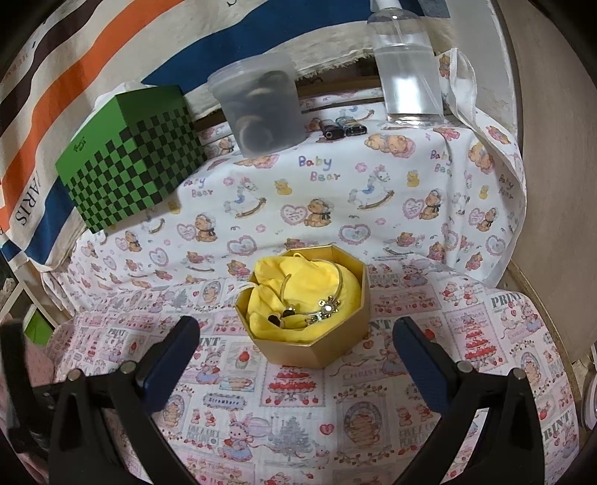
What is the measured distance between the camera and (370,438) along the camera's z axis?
11.6cm

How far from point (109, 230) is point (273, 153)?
27.5cm

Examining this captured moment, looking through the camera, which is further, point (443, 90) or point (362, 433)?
point (443, 90)

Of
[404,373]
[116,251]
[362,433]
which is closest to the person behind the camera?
[362,433]

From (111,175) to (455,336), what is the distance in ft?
1.284

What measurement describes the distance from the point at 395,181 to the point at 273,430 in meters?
0.246

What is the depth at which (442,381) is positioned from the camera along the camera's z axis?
57mm

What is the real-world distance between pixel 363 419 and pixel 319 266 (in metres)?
0.154

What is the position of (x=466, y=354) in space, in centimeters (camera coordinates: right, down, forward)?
(15.0, 9.1, 14.5)

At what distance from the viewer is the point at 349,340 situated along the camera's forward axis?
174mm

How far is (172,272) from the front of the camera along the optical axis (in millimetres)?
306

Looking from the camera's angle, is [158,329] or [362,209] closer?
[362,209]

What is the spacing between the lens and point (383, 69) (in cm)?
18.1

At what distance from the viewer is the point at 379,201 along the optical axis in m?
0.216

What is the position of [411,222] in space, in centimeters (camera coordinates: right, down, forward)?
(12.7, -3.3, 23.1)

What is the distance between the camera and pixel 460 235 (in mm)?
211

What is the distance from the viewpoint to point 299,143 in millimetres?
224
